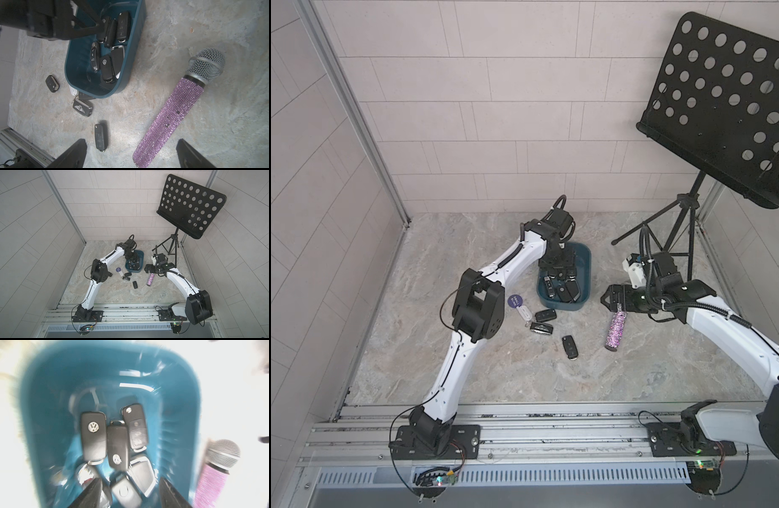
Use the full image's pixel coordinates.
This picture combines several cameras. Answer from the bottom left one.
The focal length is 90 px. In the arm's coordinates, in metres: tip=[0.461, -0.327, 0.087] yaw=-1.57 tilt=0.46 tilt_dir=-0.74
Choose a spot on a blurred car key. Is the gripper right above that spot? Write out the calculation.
Blurred car key: at (125, 491)
Going straight down, the gripper lands at: (123, 465)
Gap right in the image ~ 0.005 m
Gap up in the image ~ -0.047 m
Image right, in the arm's axes = (cos(yaw), sin(yaw)) = (cos(-1.57), sin(-1.57)) = (0.001, -1.000)
Image up, in the arm's axes = (-sin(yaw), cos(yaw)) = (1.000, 0.001)
Move = gap right * image right + gap up * image up = 0.005 * (0.001, -1.000) + (-0.047) * (1.000, 0.001) = (-0.047, -0.005) m
New position = tip + move = (0.461, -0.327) + (-0.047, -0.005) = (0.414, -0.332) m
Length of the move = sqrt((-0.047)**2 + (-0.005)**2) = 0.047 m
Lined up (within 0.02 m)? 0.047 >= 0.02, so no
